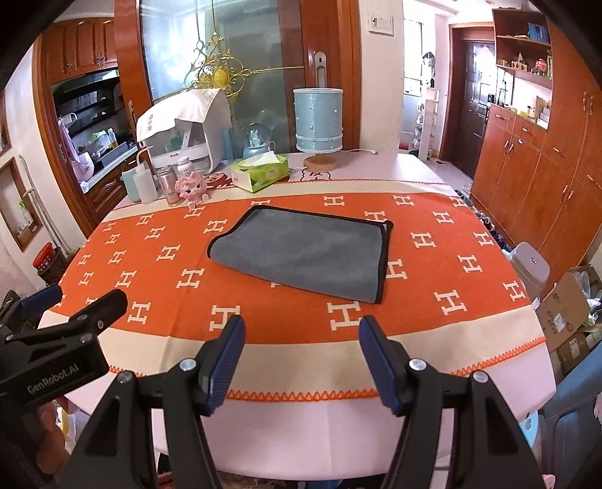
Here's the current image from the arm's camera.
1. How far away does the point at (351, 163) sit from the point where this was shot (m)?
about 0.681 m
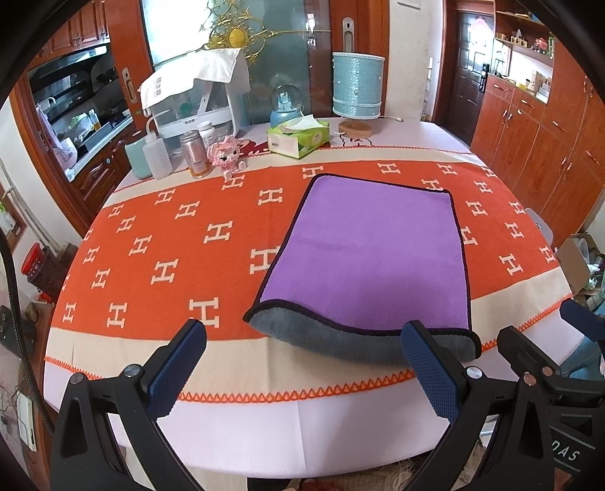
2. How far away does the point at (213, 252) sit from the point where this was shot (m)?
about 0.353 m
